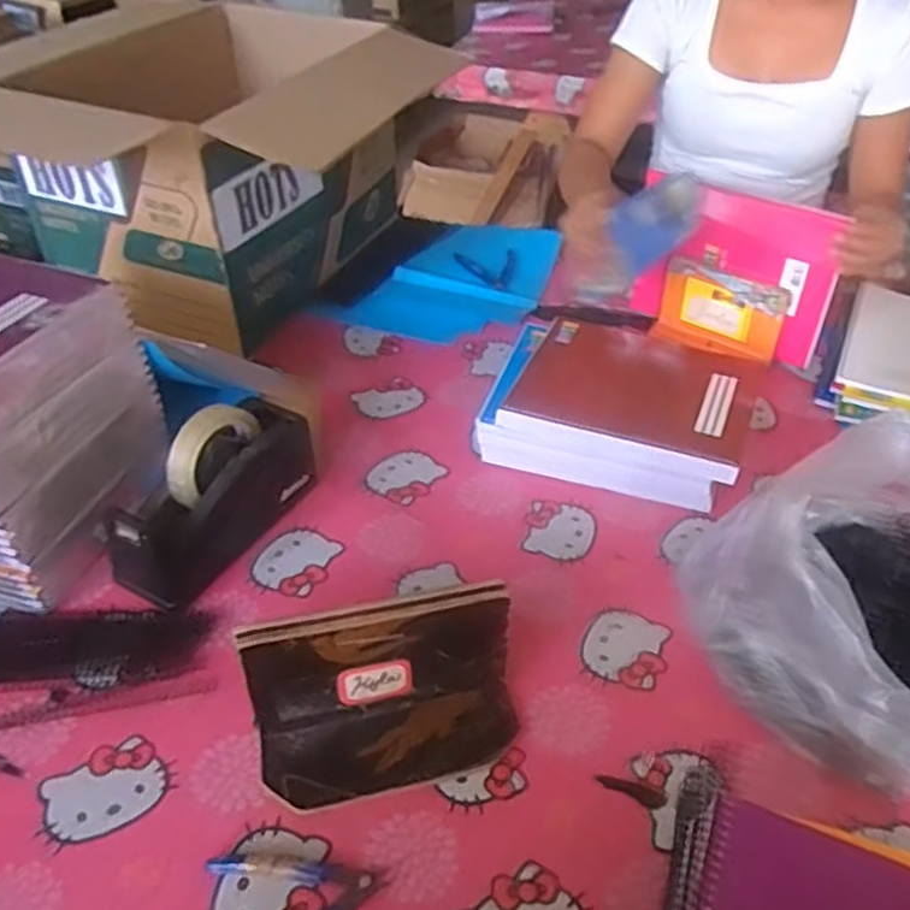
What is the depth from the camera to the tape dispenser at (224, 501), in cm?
77.4
